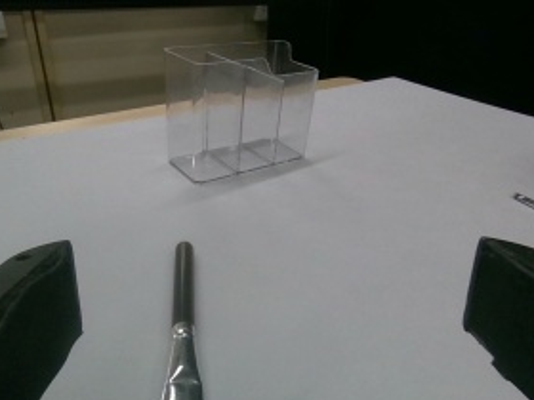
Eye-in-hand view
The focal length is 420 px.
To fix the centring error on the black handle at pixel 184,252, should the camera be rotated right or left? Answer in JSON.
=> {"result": "left"}
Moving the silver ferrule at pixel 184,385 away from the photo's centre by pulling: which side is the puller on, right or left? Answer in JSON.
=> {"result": "left"}
